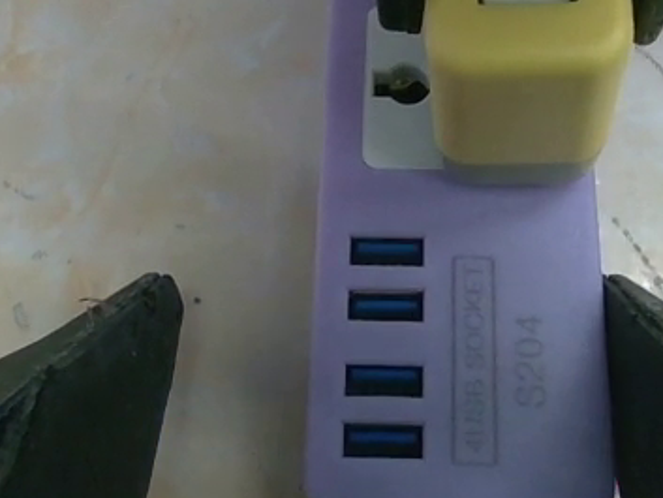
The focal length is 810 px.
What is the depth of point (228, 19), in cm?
19.1
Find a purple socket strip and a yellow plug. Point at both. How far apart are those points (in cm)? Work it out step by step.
Purple socket strip: at (459, 412), depth: about 12.7 cm
Yellow plug: at (530, 2), depth: about 10.1 cm
Difference in the image plane: about 5.8 cm
Depth difference = 12.7 - 10.1 = 2.6 cm
Distance = sqrt(difference in the image plane^2 + depth difference^2) = sqrt(5.8^2 + 2.6^2) = 6.4 cm
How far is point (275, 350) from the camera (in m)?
0.164
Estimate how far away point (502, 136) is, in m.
0.117
